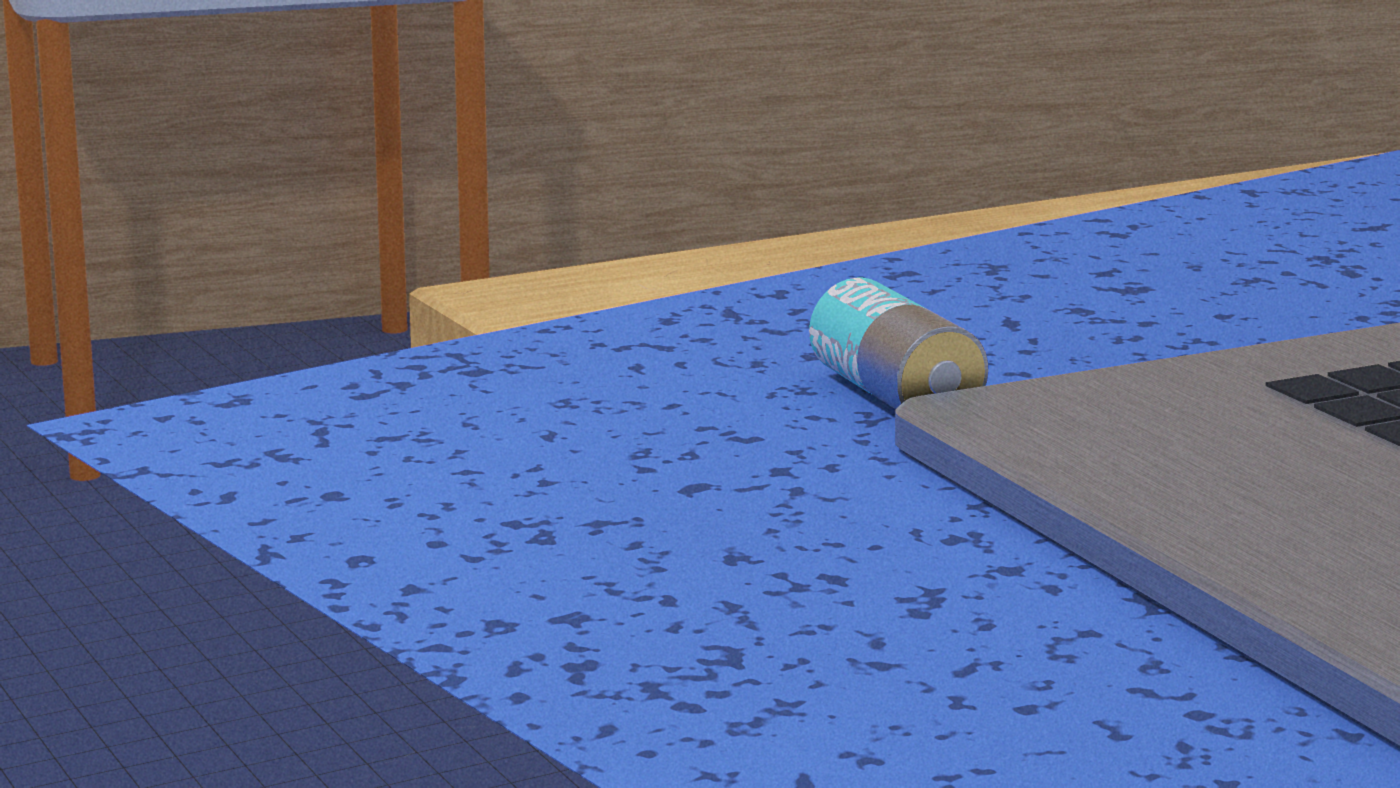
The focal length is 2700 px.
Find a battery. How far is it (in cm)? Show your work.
Location: (893, 343)
Endpoints: (873, 395), (922, 306)
Span in the image = √((922 − 873)² + (395 − 306)²) = 102 px
True span ≈ 2.6 cm
Distance = focal length × true span ÷ span in the image = 2700 × 2.6 ÷ 102 = 68.8 cm
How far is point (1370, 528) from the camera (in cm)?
57.3
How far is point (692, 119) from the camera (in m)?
3.10
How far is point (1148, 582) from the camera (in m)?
0.56
